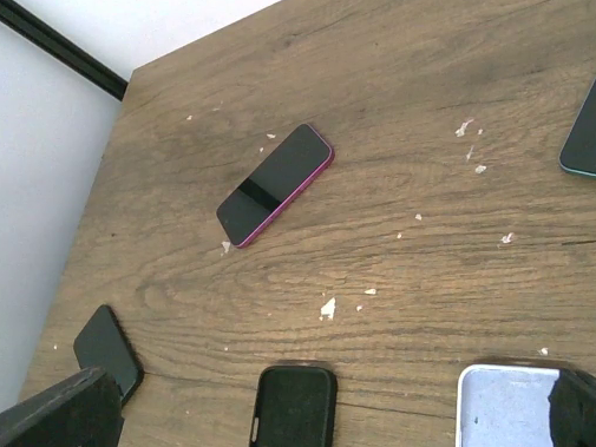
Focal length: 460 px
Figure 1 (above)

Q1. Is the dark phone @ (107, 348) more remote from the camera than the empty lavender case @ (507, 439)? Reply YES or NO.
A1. YES

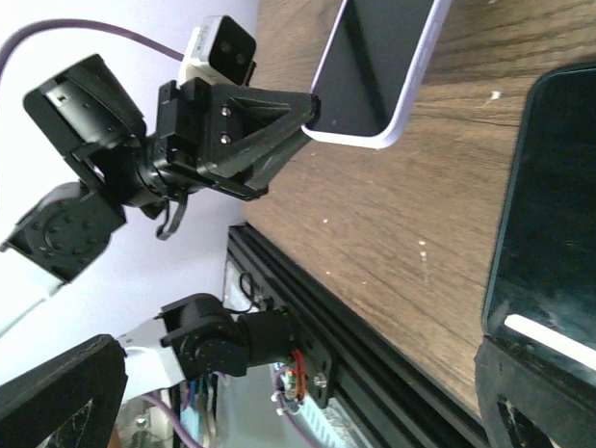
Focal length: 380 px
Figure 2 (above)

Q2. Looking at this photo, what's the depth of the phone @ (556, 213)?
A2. 0.186 meters

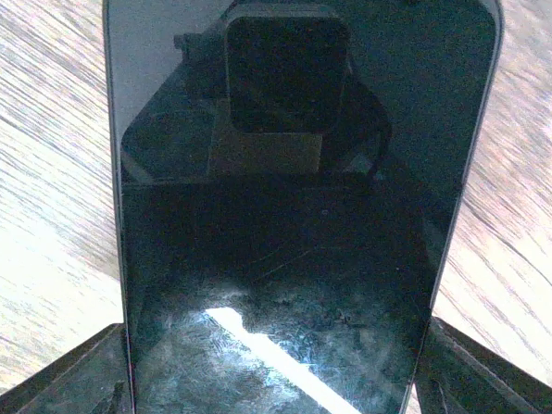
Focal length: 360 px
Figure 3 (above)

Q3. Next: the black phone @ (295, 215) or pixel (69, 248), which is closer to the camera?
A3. the black phone @ (295, 215)

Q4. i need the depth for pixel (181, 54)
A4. 0.062 meters

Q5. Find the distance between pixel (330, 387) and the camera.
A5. 0.087 meters

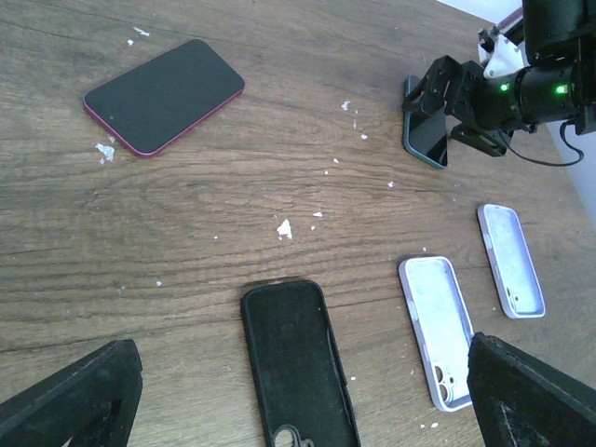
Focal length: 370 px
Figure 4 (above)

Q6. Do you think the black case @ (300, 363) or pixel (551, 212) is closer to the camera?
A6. the black case @ (300, 363)

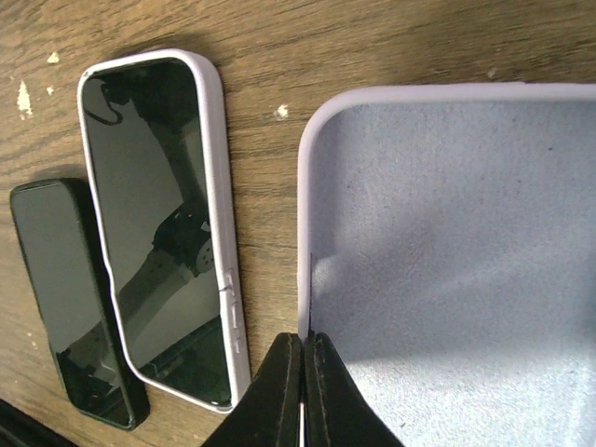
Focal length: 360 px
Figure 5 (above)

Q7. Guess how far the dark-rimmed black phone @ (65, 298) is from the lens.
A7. 0.213 meters

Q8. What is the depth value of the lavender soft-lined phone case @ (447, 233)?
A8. 0.094 meters

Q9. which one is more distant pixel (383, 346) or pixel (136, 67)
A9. pixel (136, 67)

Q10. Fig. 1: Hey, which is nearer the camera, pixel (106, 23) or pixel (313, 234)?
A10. pixel (313, 234)

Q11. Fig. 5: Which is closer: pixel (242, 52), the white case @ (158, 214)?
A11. pixel (242, 52)

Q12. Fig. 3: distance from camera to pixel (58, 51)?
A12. 0.081 meters

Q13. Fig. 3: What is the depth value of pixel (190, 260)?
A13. 0.075 meters

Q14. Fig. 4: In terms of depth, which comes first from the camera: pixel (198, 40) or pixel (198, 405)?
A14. pixel (198, 405)

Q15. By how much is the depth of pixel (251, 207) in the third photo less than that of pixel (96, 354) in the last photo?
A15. 0.136 meters

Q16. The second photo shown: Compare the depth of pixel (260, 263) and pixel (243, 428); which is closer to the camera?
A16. pixel (260, 263)

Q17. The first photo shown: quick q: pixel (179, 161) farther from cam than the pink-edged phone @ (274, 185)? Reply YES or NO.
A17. YES

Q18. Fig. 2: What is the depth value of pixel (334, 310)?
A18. 0.396 meters

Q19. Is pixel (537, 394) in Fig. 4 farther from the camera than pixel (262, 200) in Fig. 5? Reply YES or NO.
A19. NO

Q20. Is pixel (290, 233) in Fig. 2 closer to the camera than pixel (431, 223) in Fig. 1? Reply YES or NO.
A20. NO

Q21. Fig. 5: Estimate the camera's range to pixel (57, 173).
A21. 0.207 meters

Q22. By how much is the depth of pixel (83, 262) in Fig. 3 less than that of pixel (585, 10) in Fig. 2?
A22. 0.080 meters

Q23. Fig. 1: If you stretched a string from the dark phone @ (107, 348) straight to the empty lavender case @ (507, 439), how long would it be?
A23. 0.456 meters

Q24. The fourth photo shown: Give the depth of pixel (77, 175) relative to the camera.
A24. 0.276 meters

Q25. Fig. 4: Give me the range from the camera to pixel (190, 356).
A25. 0.267 meters

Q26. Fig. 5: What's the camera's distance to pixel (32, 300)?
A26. 0.266 meters

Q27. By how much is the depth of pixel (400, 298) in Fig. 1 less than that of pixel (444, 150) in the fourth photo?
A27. 0.132 meters

